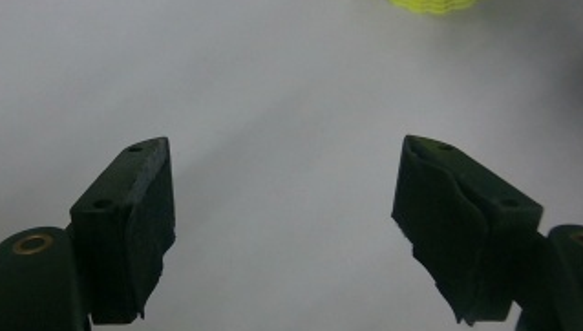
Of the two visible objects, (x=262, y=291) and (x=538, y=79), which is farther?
(x=538, y=79)

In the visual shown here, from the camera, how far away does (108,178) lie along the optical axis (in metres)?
0.083

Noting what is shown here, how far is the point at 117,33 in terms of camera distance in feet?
0.651

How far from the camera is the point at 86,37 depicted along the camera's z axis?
0.195 m

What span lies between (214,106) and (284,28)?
0.057 metres

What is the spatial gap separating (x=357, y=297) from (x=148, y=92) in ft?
0.482

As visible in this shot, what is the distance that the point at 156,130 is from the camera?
0.194 metres

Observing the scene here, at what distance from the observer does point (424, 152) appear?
100 millimetres

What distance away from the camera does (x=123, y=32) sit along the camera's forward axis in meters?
0.199

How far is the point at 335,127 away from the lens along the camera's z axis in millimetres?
211

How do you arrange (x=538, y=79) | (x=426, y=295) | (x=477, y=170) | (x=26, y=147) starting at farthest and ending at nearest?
(x=538, y=79)
(x=426, y=295)
(x=26, y=147)
(x=477, y=170)

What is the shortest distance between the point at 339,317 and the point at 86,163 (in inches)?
5.71

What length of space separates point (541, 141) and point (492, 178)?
0.173 metres

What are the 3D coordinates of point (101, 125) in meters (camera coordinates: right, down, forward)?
(-0.094, -0.020, 0.190)

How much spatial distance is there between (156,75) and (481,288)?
17.4 centimetres

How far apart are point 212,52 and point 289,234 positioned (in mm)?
102

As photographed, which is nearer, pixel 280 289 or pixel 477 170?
pixel 477 170

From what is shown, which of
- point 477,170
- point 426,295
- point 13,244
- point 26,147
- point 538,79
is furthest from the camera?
point 538,79

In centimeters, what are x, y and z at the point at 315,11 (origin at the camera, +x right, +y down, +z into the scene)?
(1.2, -8.3, 22.0)

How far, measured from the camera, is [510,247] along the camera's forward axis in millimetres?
78

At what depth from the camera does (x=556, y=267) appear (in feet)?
0.226

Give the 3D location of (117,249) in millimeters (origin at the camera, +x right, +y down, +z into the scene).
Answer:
(-33, 16, 72)
